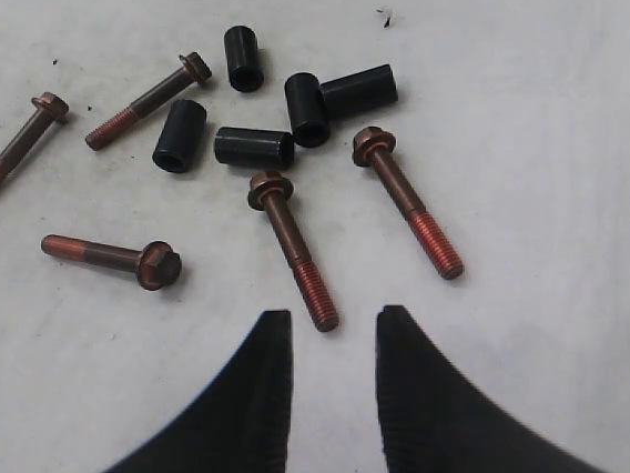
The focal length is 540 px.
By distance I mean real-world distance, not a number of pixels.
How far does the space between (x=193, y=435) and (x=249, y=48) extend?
0.767 feet

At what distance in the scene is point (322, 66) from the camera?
0.914 ft

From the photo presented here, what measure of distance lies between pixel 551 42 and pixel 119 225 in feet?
0.72

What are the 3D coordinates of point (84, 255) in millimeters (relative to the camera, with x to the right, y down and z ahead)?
(-100, 8, 242)

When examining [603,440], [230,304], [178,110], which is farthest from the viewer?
[178,110]

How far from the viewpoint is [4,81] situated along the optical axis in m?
0.34

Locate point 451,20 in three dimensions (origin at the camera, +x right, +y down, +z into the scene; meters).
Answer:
(0.070, -0.110, 0.272)

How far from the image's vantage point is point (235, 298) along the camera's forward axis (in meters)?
0.22

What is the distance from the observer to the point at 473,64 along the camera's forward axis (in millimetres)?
253

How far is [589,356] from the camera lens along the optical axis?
0.18 metres

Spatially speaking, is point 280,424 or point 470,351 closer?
point 280,424

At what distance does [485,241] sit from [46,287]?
191 mm

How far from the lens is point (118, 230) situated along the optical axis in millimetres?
256

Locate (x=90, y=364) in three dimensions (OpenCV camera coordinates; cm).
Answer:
(-8.9, 5.0, 22.4)

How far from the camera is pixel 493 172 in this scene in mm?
221

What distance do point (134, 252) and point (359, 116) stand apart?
0.387ft

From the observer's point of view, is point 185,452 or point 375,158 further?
point 375,158

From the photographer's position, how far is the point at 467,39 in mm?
262

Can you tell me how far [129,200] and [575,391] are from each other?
0.20m

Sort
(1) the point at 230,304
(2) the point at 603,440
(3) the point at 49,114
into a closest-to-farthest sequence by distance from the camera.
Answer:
(2) the point at 603,440
(1) the point at 230,304
(3) the point at 49,114

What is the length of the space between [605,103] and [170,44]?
23.5cm

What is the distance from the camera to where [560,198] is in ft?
0.68

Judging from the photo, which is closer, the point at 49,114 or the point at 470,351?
the point at 470,351
